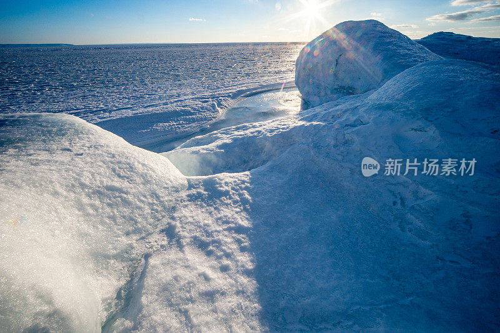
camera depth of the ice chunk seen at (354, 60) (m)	3.84
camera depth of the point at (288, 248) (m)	1.74
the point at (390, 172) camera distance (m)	1.91
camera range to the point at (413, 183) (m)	1.82
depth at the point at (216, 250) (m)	1.74
